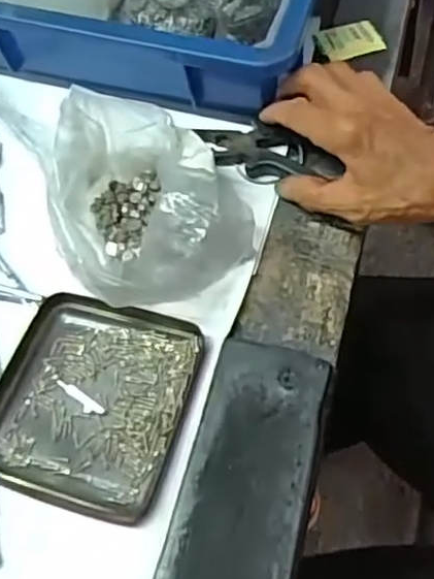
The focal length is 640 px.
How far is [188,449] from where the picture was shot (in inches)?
12.73

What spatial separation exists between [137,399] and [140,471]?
35mm

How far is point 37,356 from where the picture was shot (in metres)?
0.363

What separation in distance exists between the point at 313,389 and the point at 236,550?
7.8 cm

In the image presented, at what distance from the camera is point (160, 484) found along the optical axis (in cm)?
32.0

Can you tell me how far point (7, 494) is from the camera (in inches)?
12.95

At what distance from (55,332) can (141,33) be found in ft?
0.599

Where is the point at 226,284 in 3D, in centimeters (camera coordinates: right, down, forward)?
(0.6, -0.5, 36.8)

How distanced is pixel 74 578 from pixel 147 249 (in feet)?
0.515

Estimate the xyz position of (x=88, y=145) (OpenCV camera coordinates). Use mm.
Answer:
(-74, -84, 362)

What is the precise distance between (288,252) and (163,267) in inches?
2.92

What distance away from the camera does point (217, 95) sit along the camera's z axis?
1.445 ft

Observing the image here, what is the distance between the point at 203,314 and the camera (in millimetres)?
364

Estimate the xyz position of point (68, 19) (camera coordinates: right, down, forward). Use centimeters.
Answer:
(-9.7, -17.6, 39.7)

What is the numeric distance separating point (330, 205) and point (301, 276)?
0.142 ft

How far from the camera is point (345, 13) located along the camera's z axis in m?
0.461

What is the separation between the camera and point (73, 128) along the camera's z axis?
14.40 inches

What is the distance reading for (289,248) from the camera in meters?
0.379
